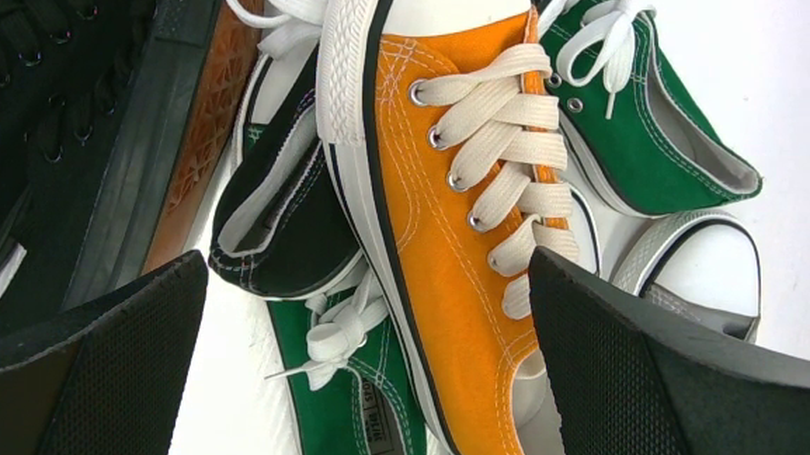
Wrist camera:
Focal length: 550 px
Drawing a vertical line through the green shoe located at (x=643, y=141), how many of the all-black shoe located at (x=125, y=157) and the green shoe located at (x=643, y=141) lie strictly to its left in the picture: one or none?
One

Claim one: the green shoe located at (x=643, y=141) sits left of the black shoe located at (x=41, y=21). Claim two: the green shoe located at (x=643, y=141) sits right of the black shoe located at (x=41, y=21). Which claim is true, the second claim or the first claim?
The second claim

Interpolating halfway from the all-black shoe located at (x=125, y=157) toward the orange shoe located at (x=437, y=118), is the new point to the left or right of where you started?
Right

Using the usual image convention with the origin at the top-left corner, which has a greater row index: the orange shoe located at (x=437, y=118) or the black shoe located at (x=41, y=21)?
The orange shoe

Which appears later when sweeping across the photo from left to right, the black shoe located at (x=41, y=21) or the orange shoe located at (x=437, y=118)?
The orange shoe

